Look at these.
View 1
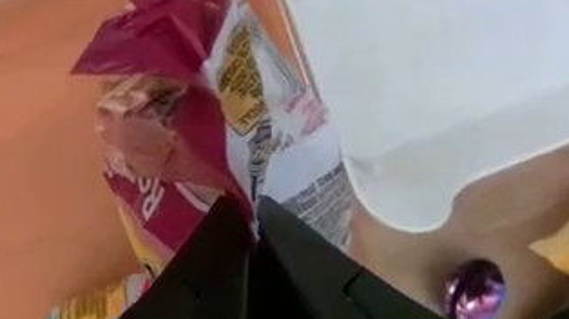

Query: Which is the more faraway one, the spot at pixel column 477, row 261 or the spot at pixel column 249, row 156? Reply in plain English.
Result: Of the spot at pixel column 477, row 261 and the spot at pixel column 249, row 156, the one with the larger depth is the spot at pixel column 477, row 261.
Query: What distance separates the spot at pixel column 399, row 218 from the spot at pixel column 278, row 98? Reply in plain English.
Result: The estimated distance from the spot at pixel column 278, row 98 to the spot at pixel column 399, row 218 is 99 millimetres.
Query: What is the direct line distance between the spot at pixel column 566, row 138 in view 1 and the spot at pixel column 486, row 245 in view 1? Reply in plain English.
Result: The spot at pixel column 566, row 138 in view 1 and the spot at pixel column 486, row 245 in view 1 sit about 81 millimetres from each other.
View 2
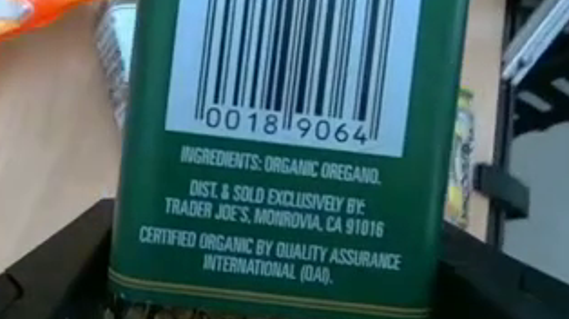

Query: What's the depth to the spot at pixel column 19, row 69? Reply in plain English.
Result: The photo places the spot at pixel column 19, row 69 at a depth of 320 millimetres.
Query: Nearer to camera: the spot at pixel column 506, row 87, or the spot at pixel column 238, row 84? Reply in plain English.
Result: For the spot at pixel column 506, row 87 versus the spot at pixel column 238, row 84, closer to the camera is the spot at pixel column 238, row 84.
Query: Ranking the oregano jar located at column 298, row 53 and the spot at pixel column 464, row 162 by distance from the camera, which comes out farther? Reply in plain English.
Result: As for the oregano jar located at column 298, row 53 and the spot at pixel column 464, row 162, the farther away is the spot at pixel column 464, row 162.
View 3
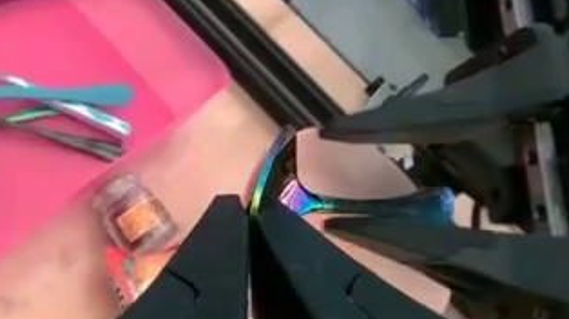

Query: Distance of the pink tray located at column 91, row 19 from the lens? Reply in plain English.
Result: The depth of the pink tray located at column 91, row 19 is 494 millimetres.
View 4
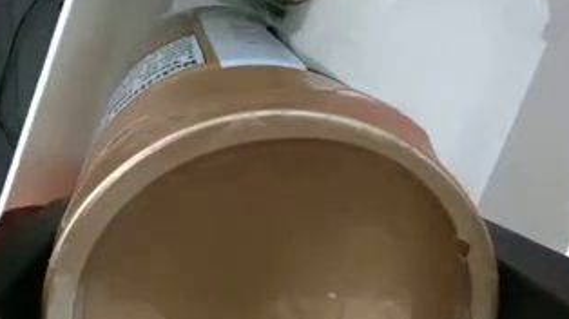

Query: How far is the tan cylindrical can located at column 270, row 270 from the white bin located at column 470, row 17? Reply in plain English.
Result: Going straight from the tan cylindrical can located at column 270, row 270 to the white bin located at column 470, row 17 covers 147 millimetres.
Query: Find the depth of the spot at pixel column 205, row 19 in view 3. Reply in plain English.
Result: Relative to the camera, the spot at pixel column 205, row 19 in view 3 sits at a depth of 579 millimetres.
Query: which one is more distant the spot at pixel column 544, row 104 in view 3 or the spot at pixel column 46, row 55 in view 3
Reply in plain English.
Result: Depth comparison of the spot at pixel column 544, row 104 in view 3 and the spot at pixel column 46, row 55 in view 3: the farther is the spot at pixel column 46, row 55 in view 3.
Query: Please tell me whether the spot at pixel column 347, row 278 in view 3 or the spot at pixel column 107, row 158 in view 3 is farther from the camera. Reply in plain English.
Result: Between the spot at pixel column 107, row 158 in view 3 and the spot at pixel column 347, row 278 in view 3, the one that lies farther from the camera is the spot at pixel column 107, row 158 in view 3.
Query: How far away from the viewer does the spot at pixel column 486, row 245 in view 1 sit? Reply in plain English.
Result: The spot at pixel column 486, row 245 in view 1 appears at a camera distance of 294 millimetres.
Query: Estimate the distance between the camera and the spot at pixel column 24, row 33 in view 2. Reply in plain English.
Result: The photo places the spot at pixel column 24, row 33 in view 2 at a depth of 326 millimetres.
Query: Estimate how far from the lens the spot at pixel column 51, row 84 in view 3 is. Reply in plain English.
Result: The range from the camera to the spot at pixel column 51, row 84 in view 3 is 433 millimetres.
